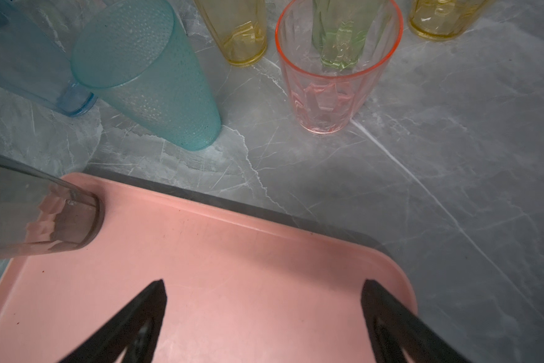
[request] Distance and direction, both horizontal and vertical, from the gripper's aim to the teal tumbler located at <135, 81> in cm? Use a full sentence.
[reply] The offset is 7.6 centimetres to the left and 7.7 centimetres up.
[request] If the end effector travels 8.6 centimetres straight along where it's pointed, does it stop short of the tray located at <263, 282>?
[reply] Nope
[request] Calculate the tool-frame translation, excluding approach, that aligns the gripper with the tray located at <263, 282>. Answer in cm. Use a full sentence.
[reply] The gripper should go 0.4 centimetres to the right and 7.5 centimetres down.
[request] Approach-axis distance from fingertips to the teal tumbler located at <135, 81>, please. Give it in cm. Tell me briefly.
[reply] Roughly 7.8 centimetres.
